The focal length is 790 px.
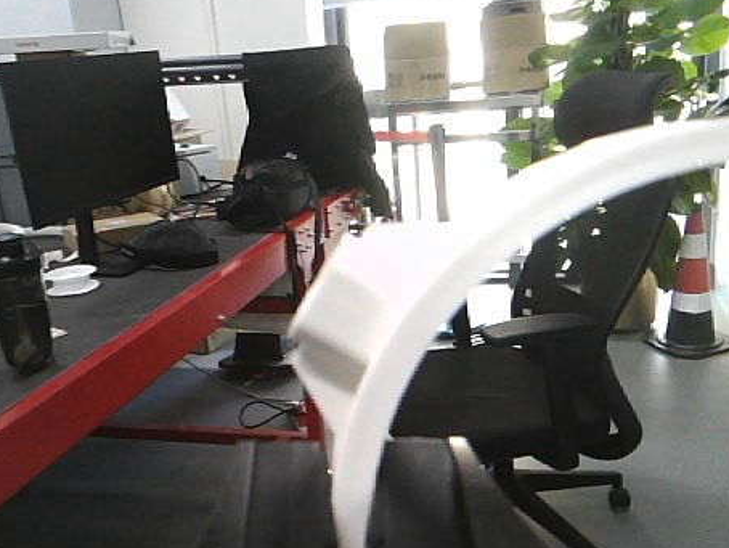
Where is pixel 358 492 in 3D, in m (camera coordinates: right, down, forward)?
(-0.001, 0.025, 0.090)

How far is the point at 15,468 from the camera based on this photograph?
1020 mm

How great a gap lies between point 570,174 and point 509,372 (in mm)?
1830

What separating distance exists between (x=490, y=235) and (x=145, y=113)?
6.073 feet

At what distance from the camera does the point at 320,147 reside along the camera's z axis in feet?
7.53

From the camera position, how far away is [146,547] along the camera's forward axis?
1939mm

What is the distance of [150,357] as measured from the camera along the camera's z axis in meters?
1.36

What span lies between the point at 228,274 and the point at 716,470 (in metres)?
1.40

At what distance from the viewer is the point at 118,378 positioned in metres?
1.27

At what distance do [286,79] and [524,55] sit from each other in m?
1.12

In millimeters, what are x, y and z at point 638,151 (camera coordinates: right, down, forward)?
(28, -12, 82)

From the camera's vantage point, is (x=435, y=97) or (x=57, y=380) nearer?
(x=57, y=380)

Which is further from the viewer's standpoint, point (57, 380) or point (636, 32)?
point (636, 32)

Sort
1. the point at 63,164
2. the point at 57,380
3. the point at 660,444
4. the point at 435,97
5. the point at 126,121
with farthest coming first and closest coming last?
1. the point at 435,97
2. the point at 660,444
3. the point at 126,121
4. the point at 63,164
5. the point at 57,380

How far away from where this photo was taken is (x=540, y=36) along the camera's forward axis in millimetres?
2954

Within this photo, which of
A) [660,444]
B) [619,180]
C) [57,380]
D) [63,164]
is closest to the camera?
[619,180]

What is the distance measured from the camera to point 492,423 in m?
1.66

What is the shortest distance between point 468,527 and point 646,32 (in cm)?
294.7

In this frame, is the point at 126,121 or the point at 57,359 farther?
the point at 126,121

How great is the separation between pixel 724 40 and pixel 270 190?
172.6 centimetres

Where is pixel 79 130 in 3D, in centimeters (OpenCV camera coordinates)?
(-58.9, -29.6, 164.5)

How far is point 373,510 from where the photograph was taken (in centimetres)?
9.1

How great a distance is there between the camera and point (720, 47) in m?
2.80
